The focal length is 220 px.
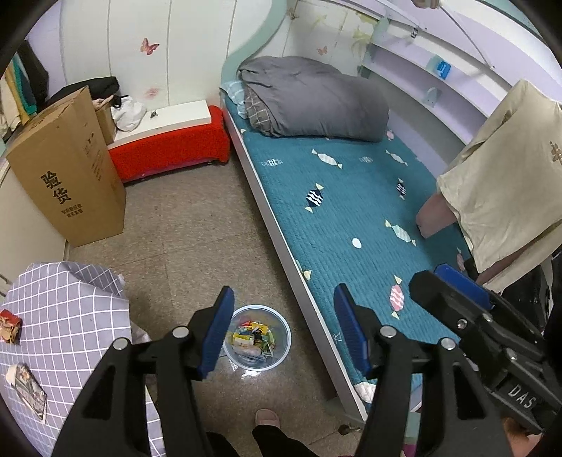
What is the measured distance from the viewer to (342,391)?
557 mm

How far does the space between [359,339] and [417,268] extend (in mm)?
872

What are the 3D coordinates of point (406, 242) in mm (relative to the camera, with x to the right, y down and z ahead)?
(534, 32, 826)

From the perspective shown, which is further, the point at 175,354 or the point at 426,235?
the point at 426,235

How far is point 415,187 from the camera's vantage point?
106.3 cm

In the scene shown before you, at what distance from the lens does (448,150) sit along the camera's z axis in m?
1.029

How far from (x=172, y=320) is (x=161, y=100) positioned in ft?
4.557

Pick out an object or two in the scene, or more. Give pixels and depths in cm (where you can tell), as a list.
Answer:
- floor (197,225): 118.0 cm
- beige shirt (506,183)
- folded grey duvet (316,98): 92.6 cm
- trash bin (257,338): 87.5 cm
- red packet (9,325)
- red bench (169,151): 113.9 cm

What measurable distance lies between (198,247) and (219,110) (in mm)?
956

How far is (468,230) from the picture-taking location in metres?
0.511

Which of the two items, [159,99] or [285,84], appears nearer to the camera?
[285,84]

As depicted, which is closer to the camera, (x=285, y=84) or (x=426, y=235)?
(x=426, y=235)

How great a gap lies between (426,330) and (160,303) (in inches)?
46.29

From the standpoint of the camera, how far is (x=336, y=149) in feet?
3.575

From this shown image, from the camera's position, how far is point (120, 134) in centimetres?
94.4

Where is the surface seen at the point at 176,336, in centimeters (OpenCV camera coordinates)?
(-4.2, 4.0, 7.1)

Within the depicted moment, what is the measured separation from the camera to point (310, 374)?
861 mm

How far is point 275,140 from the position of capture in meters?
1.026
